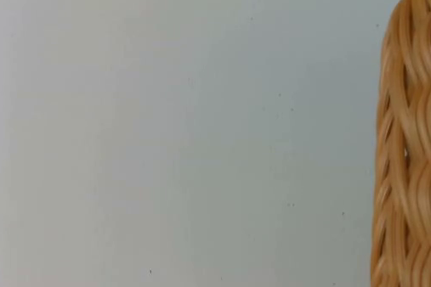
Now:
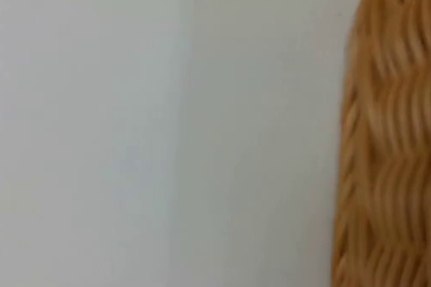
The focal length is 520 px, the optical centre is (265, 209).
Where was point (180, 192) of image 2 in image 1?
[198, 189]
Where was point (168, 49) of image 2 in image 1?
[190, 122]
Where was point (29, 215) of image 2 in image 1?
[130, 200]
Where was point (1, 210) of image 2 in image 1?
[118, 198]
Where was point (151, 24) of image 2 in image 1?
[181, 111]
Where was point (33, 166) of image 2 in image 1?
[131, 179]
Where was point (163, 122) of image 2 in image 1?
[189, 156]
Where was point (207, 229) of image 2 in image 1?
[213, 207]
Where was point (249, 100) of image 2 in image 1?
[234, 142]
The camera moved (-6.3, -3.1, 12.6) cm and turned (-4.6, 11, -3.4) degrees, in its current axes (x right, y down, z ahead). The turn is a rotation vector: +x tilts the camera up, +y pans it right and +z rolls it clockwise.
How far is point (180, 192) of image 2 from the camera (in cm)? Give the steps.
In image 1: (198, 189)
Lens distortion: small
Corrected for the turn = (198, 189) rotated by (4.6, -11, 3.4) degrees = (94, 138)
Disparity in x = 94 − 180 = -86 px
Pixels from centre = 94 − 265 = -171 px
Depth = (focal length × move right − pixels from centre × move ahead) ÷ disparity = (520 × (-6.3) − (-171) × 12.6) ÷ (-86) = (-3276 − (-2154.6)) ÷ (-86) = -1121.4 ÷ (-86) = 13.0 cm
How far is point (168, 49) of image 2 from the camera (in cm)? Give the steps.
In image 1: (190, 122)
Lens distortion: small
Corrected for the turn = (190, 122) rotated by (4.6, -11, 3.4) degrees = (89, 65)
Disparity in x = 89 − 168 = -79 px
Pixels from centre = 89 − 265 = -176 px
Depth = (focal length × move right − pixels from centre × move ahead) ÷ disparity = (520 × (-6.3) − (-176) × 12.6) ÷ (-79) = (-3276 − (-2217.6)) ÷ (-79) = -1058.4 ÷ (-79) = 13.4 cm
